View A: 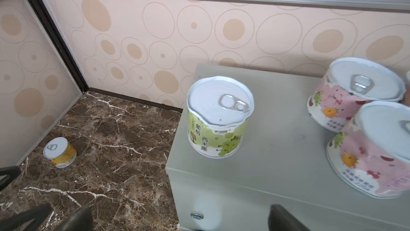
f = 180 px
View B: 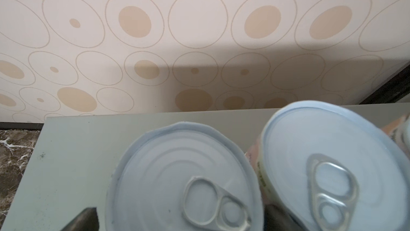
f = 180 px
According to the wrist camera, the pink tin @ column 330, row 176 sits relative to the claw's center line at 2 centimetres up.
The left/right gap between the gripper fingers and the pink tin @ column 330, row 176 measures 8 centimetres right.
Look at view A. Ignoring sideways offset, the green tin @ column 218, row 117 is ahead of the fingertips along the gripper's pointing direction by 11 centimetres.
